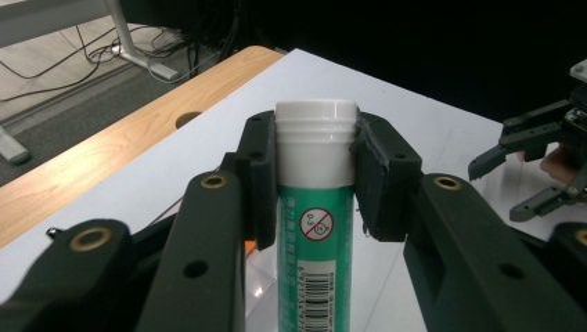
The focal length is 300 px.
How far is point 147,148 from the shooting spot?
0.389m

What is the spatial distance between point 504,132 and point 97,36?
2.142m

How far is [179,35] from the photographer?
1822mm

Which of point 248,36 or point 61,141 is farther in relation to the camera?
point 248,36

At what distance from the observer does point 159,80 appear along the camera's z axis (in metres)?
1.531

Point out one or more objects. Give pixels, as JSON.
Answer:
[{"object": "green tube", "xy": [314, 242]}]

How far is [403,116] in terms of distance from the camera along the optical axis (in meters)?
0.443

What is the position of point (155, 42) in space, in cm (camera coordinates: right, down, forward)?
(-81.9, -73.8, 177.4)

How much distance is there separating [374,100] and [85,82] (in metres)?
1.547

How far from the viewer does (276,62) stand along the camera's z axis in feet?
1.712

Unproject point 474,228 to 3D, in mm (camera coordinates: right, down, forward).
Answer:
(37, 13, 60)

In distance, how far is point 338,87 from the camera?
18.99 inches

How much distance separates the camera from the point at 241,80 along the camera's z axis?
513 millimetres

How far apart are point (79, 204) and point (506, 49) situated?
105.7cm

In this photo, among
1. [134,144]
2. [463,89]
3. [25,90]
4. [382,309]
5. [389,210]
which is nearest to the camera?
[389,210]

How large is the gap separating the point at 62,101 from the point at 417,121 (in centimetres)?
156.0

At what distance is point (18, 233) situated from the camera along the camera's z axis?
11.79 inches
